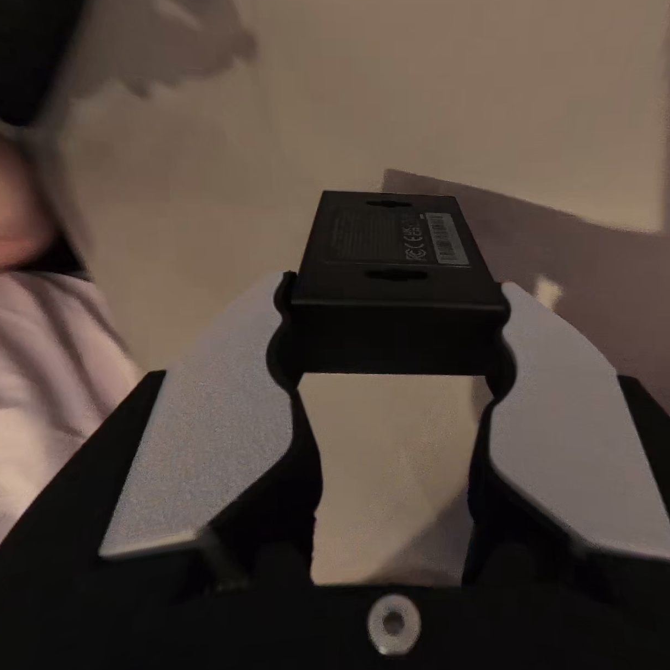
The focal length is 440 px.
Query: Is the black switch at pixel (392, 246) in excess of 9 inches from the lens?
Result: No
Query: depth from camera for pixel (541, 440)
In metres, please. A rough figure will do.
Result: That's 0.07 metres.
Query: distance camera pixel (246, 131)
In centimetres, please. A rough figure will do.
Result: Somewhere near 25 centimetres.
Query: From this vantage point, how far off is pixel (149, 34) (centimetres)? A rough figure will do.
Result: The depth is 28 centimetres.
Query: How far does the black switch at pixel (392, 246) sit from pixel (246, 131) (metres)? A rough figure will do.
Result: 0.16 metres or so.
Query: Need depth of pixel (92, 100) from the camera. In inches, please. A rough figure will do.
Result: The depth is 13 inches.
